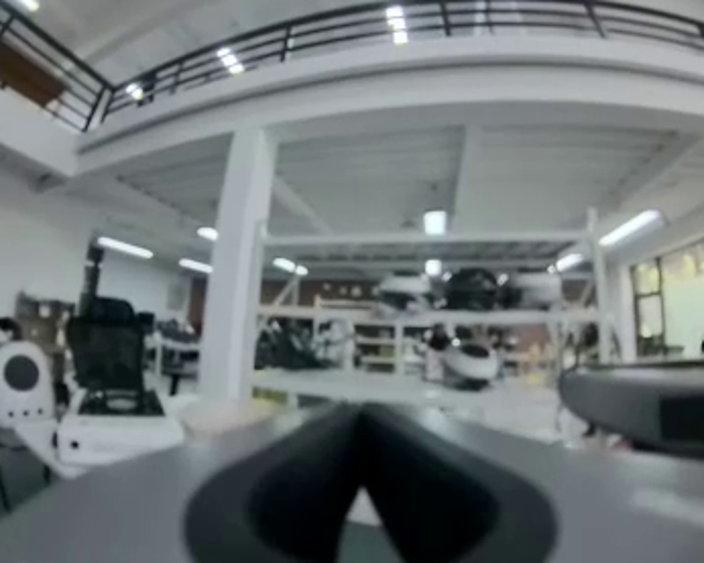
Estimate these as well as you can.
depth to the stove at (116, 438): 0.51 m
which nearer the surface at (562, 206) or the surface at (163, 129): the surface at (163, 129)
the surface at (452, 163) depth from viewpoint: 2.64 m
